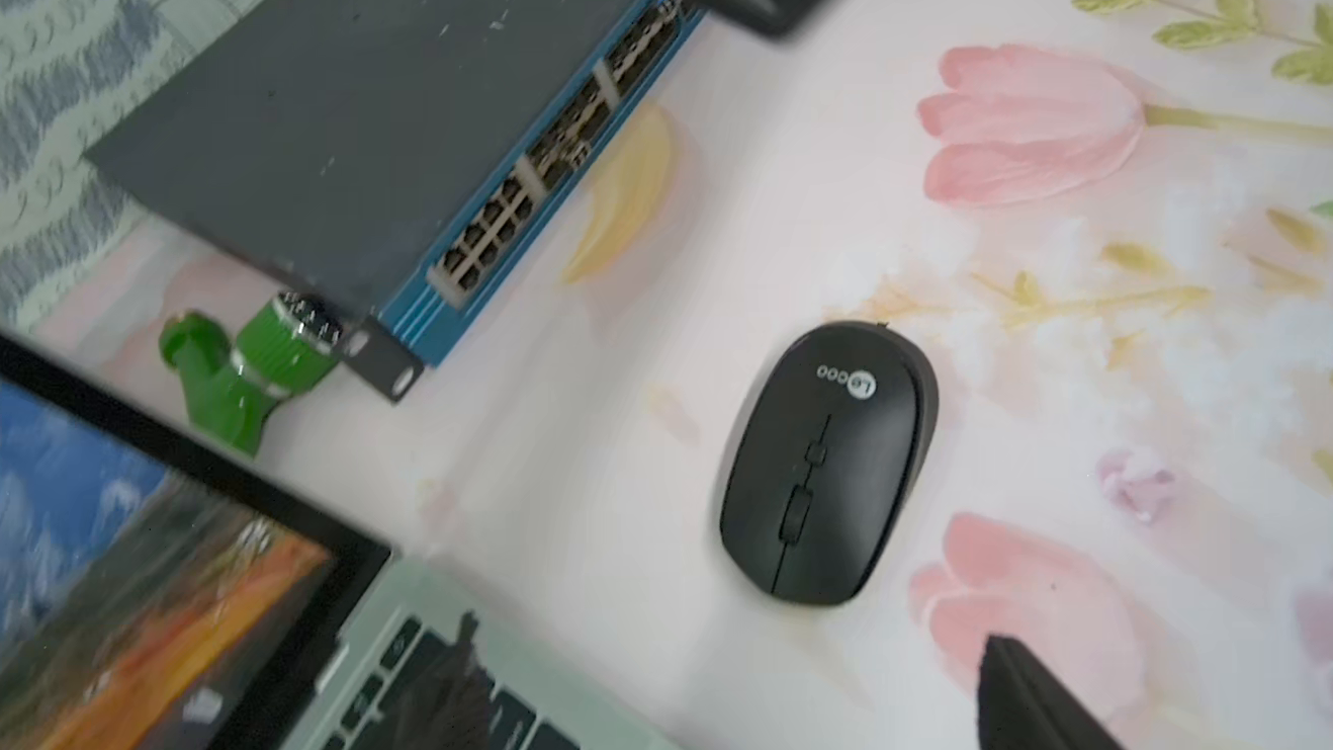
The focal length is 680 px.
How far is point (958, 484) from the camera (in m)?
0.24
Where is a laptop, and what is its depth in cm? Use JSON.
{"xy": [95, 648], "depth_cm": 19.7}
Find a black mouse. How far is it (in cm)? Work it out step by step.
Pixel: (830, 453)
Edges: (766, 590), (886, 329)
Span in pixels = sqrt((886 - 766)^2 + (590 - 329)^2) = 287 px
Actual span ≈ 9.2 cm
Depth = focal length * actual span / span in pixels = 680 * 9.2 / 287 = 21.8 cm
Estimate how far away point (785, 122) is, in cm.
35.6
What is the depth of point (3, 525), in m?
0.18
